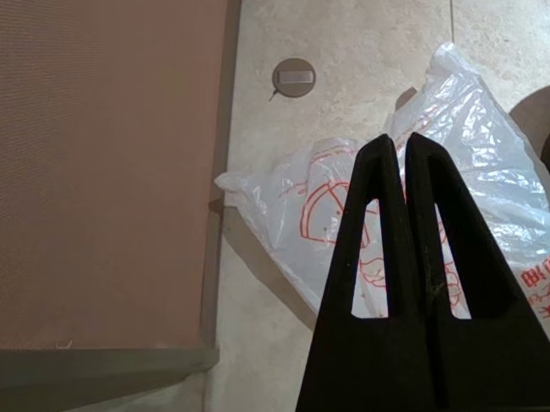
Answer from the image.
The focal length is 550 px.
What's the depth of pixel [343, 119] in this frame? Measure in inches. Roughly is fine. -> 28 inches
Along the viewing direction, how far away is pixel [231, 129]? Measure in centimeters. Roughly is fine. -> 72 centimeters
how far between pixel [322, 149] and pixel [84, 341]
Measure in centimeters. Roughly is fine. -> 31 centimeters
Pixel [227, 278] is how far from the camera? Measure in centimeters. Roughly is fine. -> 67 centimeters
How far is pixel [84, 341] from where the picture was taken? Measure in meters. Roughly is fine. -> 0.38 meters
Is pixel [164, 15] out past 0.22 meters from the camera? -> yep
